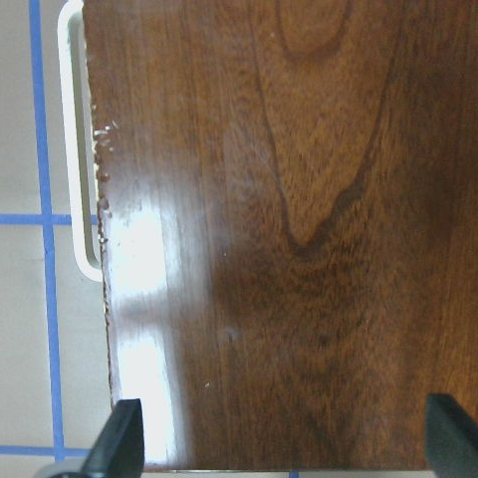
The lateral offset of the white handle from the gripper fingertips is 4.5 inches left.
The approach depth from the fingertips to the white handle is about 4.9 inches.
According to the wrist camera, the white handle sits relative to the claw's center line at 6.8 inches up.
